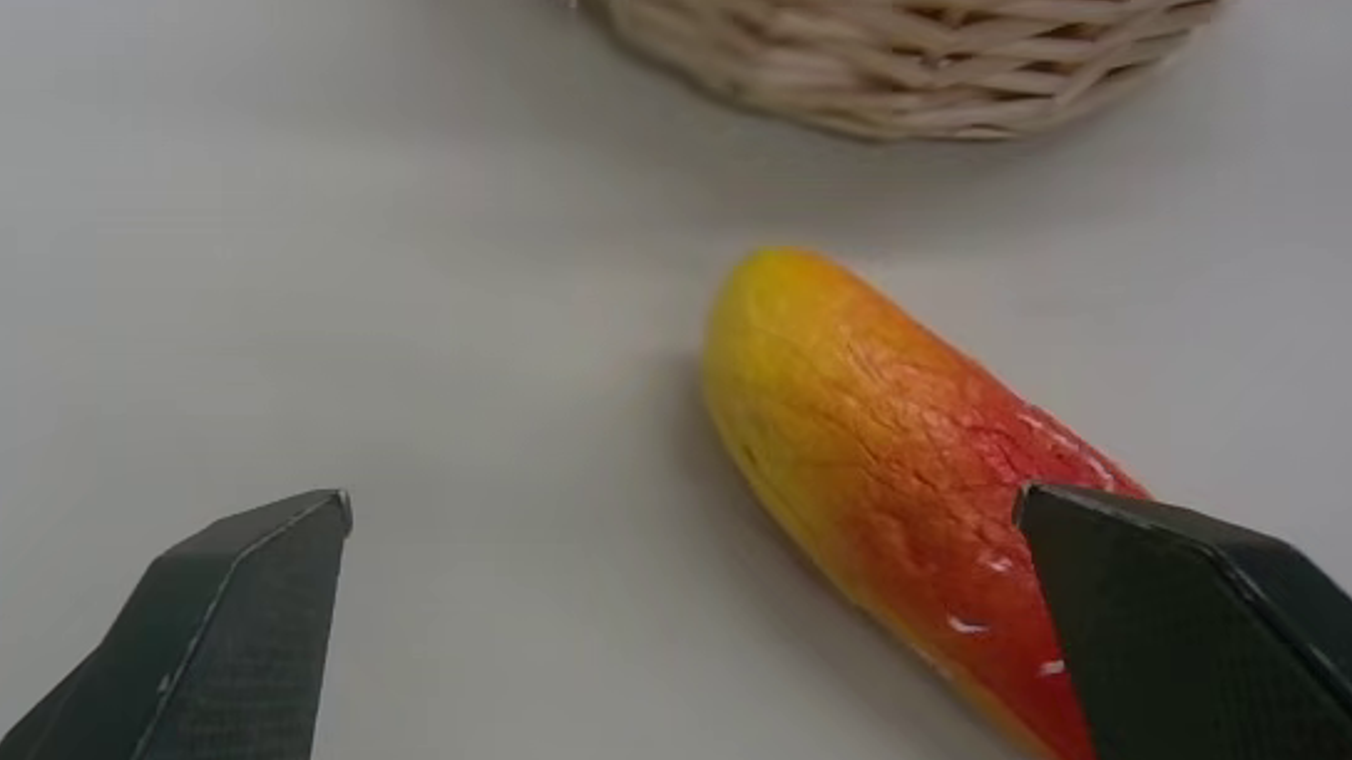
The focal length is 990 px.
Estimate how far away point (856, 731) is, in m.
0.171
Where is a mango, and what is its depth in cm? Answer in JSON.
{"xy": [908, 495], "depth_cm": 16.3}
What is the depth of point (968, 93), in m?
0.222
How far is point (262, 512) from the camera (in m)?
0.091
